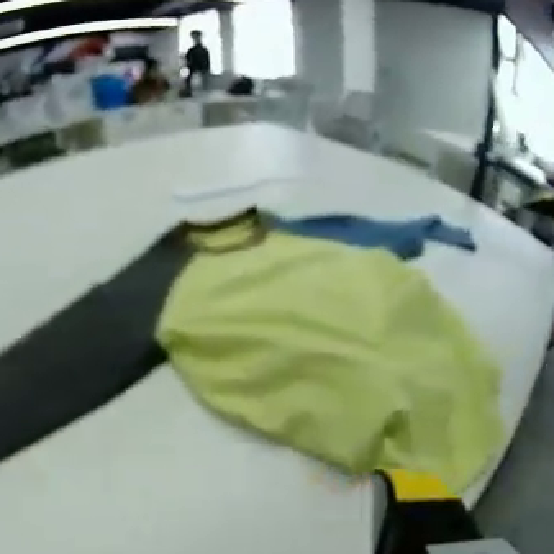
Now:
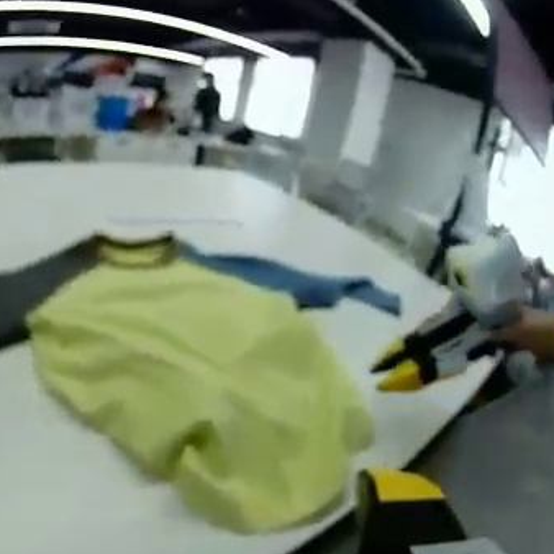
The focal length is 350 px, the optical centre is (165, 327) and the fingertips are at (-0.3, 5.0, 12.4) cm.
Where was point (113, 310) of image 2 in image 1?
[243, 306]
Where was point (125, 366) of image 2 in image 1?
[296, 369]
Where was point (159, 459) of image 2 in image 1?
[362, 458]
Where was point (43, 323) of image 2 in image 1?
[178, 338]
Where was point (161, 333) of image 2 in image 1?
[304, 321]
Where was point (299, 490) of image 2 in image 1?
[464, 453]
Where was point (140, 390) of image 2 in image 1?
[319, 393]
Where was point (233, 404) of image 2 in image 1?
[406, 383]
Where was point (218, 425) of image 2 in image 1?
[408, 410]
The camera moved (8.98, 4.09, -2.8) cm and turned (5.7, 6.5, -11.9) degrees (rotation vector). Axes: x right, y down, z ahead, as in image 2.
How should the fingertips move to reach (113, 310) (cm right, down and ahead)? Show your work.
Same point in image 1: (243, 306)
Lens distortion: small
With the camera's turn undone = (243, 306) rotated by (-5.7, -6.5, 11.9) degrees = (201, 353)
Parallax in x = 201 − 113 = 88 px
Pixels from centre = 201 − 165 = 36 px
Depth = (focal length × move right − pixels from centre × move ahead) / parallax = (350 × 8.98 − 36 × (-2.8)) / 88 = (3143 − (-100.8)) / 88 = 3243.8 / 88 = 36.9 cm
Right of the camera = (x − centre x) × depth / focal length = (113 − 165) × 36.9 / 350 = -5.5 cm
Down from the camera = (y − centre y) × depth / focal length = (310 − 327) × 36.9 / 350 = -1.8 cm
Offset = (right, down, depth) − fingertips = (-5.5, -1.8, 36.9) − (-0.3, 5.0, 12.4) = (-5.2, -6.8, 24.5) cm
If I closed now, would that point be between the fingertips? no
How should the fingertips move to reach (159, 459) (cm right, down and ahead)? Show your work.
Same point in image 1: (362, 458)
Lens distortion: too large to triangulate
Depth by eye ≈ 22.5 cm
Right of the camera ≈ -0.4 cm
Down from the camera ≈ 8.9 cm
Offset = (right, down, depth) − fingertips = (-0.4, 8.9, 22.5) − (-0.3, 5.0, 12.4) = (-0.1, 3.9, 10.1) cm
If I closed now, would that point be between the fingertips? no
